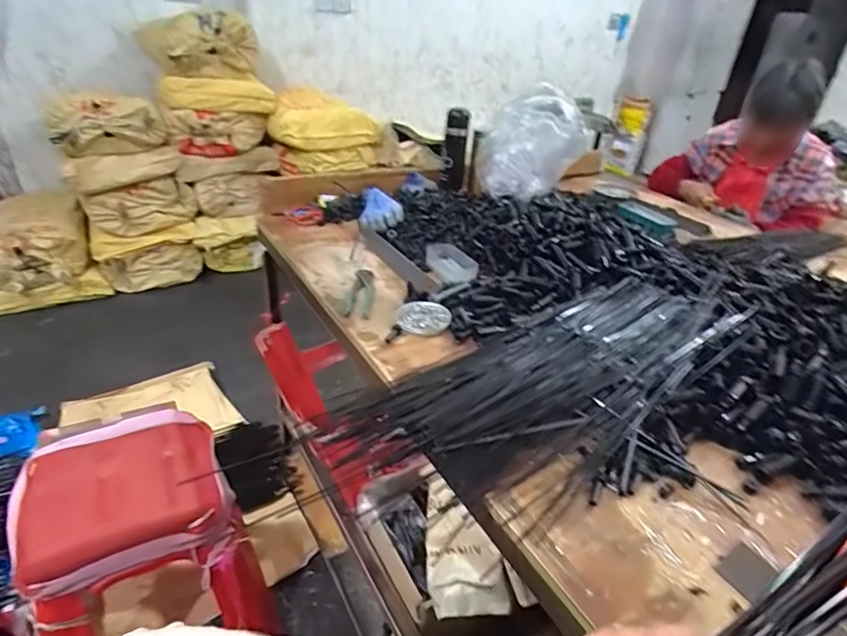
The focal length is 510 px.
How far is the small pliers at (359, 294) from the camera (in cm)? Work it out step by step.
Edge pixels: (368, 269), (363, 319)
Actual size across the line of sight ≈ 9.0 cm
Size in pixels = sqrt((368 - 363)^2 + (319 - 269)^2) = 50 px
Depth = focal length * actual size / size in pixels = 510 * 9.0 / 50 = 91.8 cm
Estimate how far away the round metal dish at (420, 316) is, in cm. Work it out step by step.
Edge pixels: (394, 313), (450, 323)
Actual size across the line of sight ≈ 9.5 cm
Size in pixels = sqrt((450 - 394)^2 + (323 - 313)^2) = 57 px
Depth = focal length * actual size / size in pixels = 510 * 9.5 / 57 = 85.0 cm
